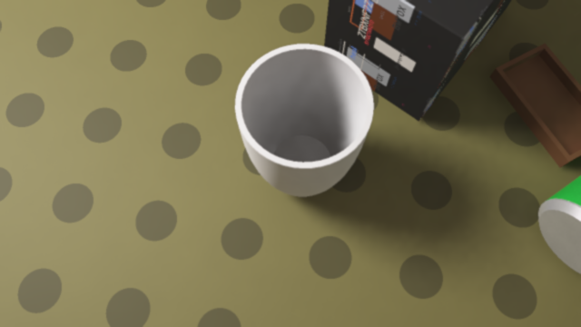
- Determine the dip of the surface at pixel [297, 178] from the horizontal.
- Around 89 deg.
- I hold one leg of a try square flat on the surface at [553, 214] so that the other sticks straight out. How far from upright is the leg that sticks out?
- Around 90 deg.
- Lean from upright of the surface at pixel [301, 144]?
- Around 90 deg.
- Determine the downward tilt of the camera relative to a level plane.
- Around 70 deg.
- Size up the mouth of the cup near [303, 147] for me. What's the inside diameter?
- Around 6 centimetres.
